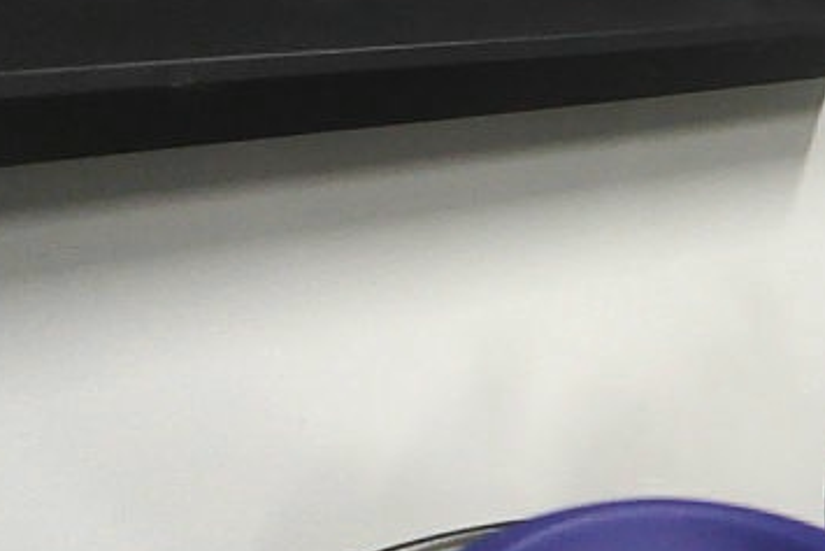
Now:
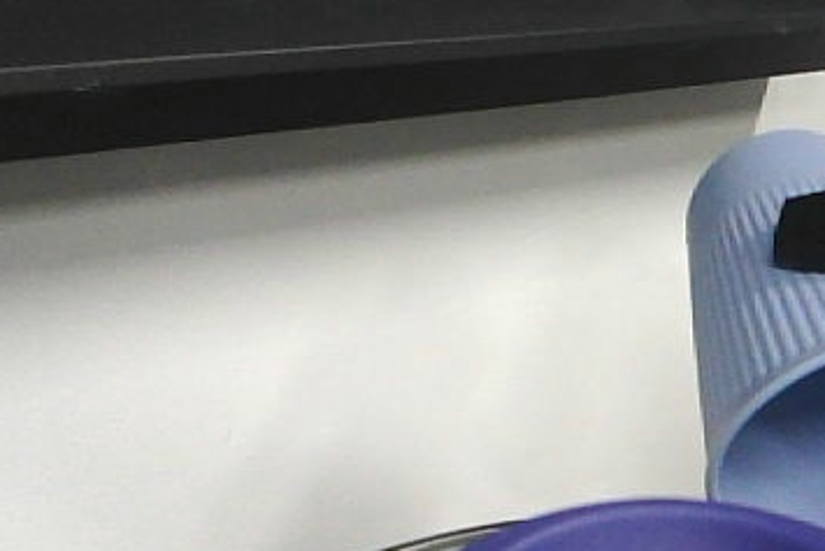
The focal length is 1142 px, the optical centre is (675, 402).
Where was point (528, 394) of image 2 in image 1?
[586, 390]
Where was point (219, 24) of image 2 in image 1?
[301, 23]
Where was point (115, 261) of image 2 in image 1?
[192, 254]
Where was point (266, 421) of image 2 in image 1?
[332, 414]
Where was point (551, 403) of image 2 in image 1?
[609, 399]
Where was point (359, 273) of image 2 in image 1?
[425, 268]
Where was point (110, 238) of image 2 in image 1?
[188, 232]
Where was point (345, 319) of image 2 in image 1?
[410, 314]
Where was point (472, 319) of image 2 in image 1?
[534, 315]
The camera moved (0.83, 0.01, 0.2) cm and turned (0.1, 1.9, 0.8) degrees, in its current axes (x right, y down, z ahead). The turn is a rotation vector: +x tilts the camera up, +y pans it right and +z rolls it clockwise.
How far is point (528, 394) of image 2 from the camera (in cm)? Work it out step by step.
Same point in image 1: (586, 390)
Lens distortion: small
With the camera's turn undone = (586, 390) rotated by (-0.1, -1.9, -0.8) degrees = (548, 393)
Shift in x = 548 - 528 = 20 px
Pixels from centre = 548 - 675 = -127 px
Depth = (focal length * move right - pixels from centre * move ahead) / shift = (1142 * 0.83 - (-127) * 0.2) / 20 = (947.86 - (-25.4)) / 20 = 973.26 / 20 = 48.7 cm
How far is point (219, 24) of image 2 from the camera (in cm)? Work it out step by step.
Same point in image 1: (301, 23)
Lens distortion: small
With the camera's turn undone = (301, 23) rotated by (-0.1, -1.9, -0.8) degrees = (253, 26)
Shift in x = 253 - 219 = 34 px
Pixels from centre = 253 - 675 = -422 px
Depth = (focal length * move right - pixels from centre * move ahead) / shift = (1142 * 0.83 - (-422) * 0.2) / 34 = (947.86 - (-84.4)) / 34 = 1032.26 / 34 = 30.4 cm
